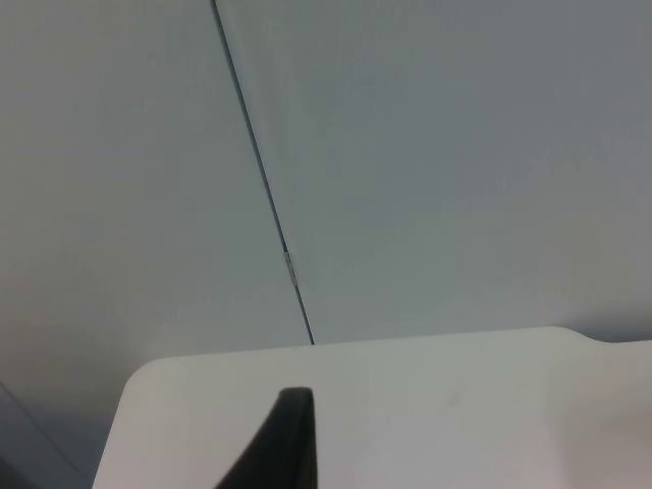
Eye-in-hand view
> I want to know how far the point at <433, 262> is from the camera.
61.9 centimeters
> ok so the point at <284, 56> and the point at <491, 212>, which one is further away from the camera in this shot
The point at <491, 212>
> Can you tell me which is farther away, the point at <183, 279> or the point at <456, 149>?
The point at <183, 279>
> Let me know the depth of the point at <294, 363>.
70.0 centimeters
